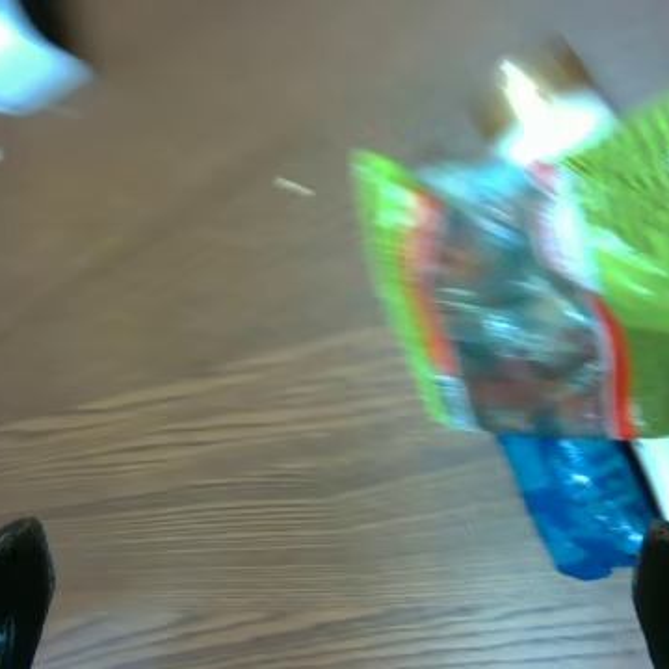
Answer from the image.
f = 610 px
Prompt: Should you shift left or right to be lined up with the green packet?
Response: I'd say right.

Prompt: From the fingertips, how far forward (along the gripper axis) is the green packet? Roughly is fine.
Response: Looks like 14 centimetres.

